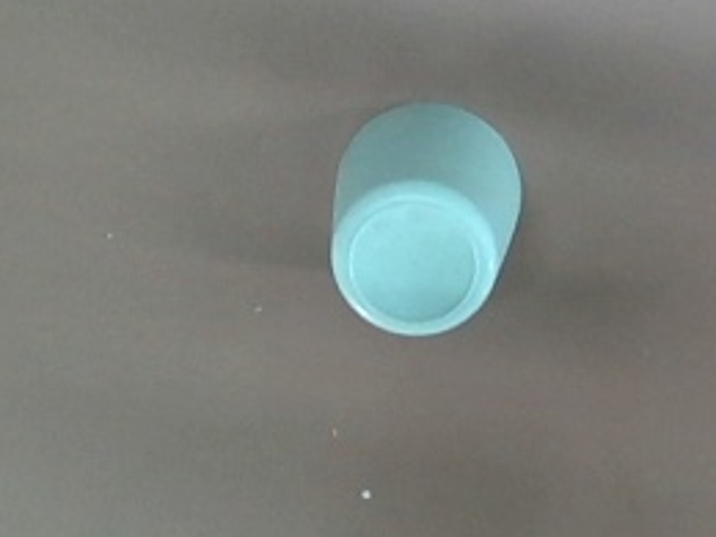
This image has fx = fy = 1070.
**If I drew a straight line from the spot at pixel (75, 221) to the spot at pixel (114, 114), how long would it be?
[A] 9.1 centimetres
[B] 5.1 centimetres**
B

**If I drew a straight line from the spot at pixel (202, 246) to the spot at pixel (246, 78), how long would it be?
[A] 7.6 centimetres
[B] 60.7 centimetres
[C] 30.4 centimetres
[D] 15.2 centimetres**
A

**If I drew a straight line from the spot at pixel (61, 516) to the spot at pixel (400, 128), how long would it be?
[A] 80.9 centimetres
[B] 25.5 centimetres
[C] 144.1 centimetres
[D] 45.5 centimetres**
B

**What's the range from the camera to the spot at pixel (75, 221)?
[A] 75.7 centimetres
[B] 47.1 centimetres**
B

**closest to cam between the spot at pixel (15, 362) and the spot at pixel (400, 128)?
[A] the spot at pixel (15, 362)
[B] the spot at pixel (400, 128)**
B

